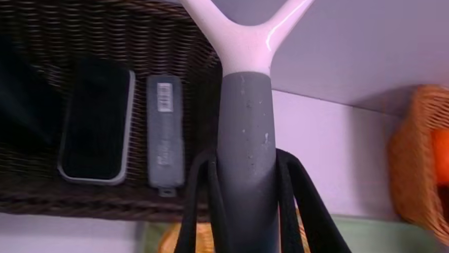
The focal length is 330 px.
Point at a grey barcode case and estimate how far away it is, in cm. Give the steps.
Position in the image: (164, 128)
Endpoints: (147, 136), (183, 135)
Size in the image = √((183 - 147)² + (136 - 135)²) = 36 px
Actual size ≈ 3.8 cm
Depth = focal length × actual size / size in the image = 330 × 3.8 / 36 = 34.8 cm
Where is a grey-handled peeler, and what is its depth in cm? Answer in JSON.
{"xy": [246, 103], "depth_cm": 11.7}
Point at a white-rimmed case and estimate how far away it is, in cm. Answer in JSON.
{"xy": [96, 124], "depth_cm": 33.2}
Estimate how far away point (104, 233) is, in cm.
33.3
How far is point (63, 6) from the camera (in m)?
0.30
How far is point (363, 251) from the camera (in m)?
0.40
